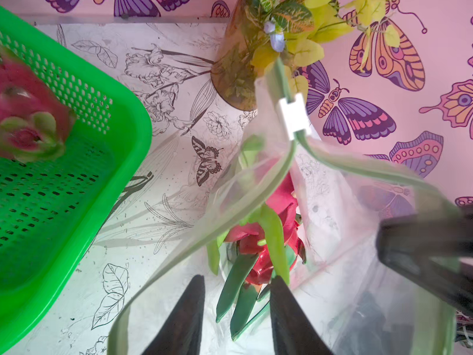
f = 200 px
TCP correction for the dragon fruit at (19, 123)	21.0 centimeters left, then 4.2 centimeters up
the green basket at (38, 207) offset from gripper (L/R)	24.3 centimeters left
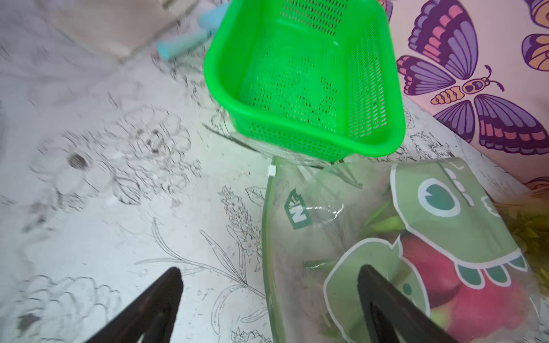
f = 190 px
TCP correction for the green basket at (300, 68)	5.9 centimeters right, then 8.3 centimeters up
